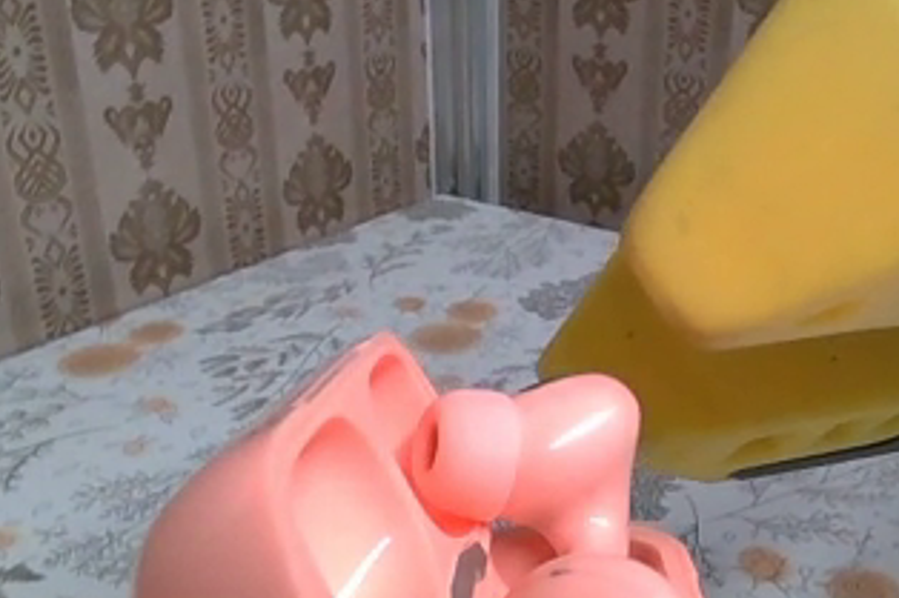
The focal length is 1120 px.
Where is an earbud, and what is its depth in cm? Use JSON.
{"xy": [539, 459], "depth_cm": 8.5}
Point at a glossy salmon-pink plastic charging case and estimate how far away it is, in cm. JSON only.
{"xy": [304, 582], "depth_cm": 5.4}
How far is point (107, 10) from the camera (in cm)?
62.9
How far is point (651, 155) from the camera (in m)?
0.830
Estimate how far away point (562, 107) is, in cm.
85.9
